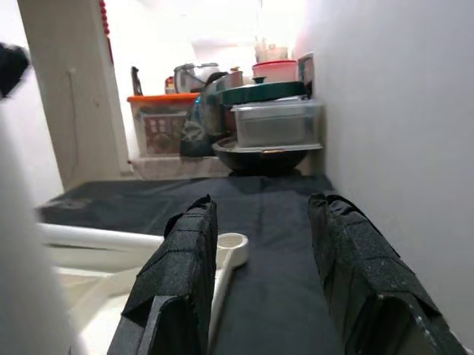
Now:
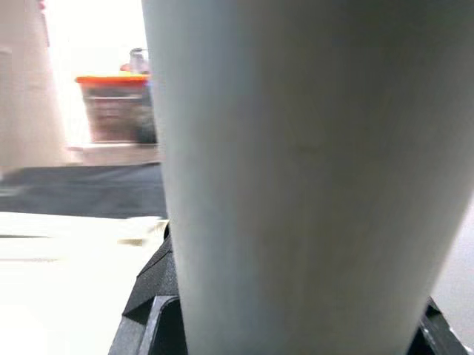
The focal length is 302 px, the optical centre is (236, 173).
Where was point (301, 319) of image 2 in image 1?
out of view
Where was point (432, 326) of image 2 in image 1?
on the gripper
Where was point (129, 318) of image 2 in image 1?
on the gripper
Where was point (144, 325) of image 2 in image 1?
on the gripper
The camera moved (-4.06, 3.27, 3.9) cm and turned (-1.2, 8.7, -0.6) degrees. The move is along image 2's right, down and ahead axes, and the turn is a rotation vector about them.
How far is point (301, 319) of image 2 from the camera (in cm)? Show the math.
In image 1: out of view, so can't triangulate
Depth ~ 5.6 cm
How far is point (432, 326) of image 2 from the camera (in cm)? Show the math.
In image 1: it moves with the camera, so can't triangulate
Depth ~ 6.4 cm
